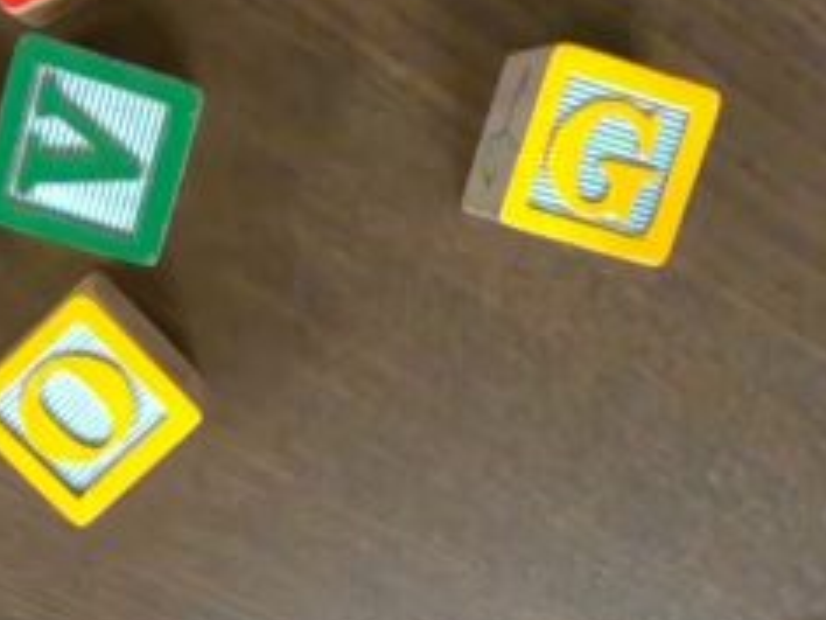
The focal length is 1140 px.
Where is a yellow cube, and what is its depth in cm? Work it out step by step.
Pixel: (89, 404)
Endpoints: (25, 338), (151, 465)
Span in pixels = sqrt((151 - 25)^2 + (465 - 338)^2) = 179 px
True span ≈ 3.0 cm
Distance from the camera = focal length * true span / span in pixels = 1140 * 3.0 / 179 = 19.1 cm
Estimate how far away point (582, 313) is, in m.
0.23
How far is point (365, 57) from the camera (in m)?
0.21
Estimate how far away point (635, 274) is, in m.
0.23
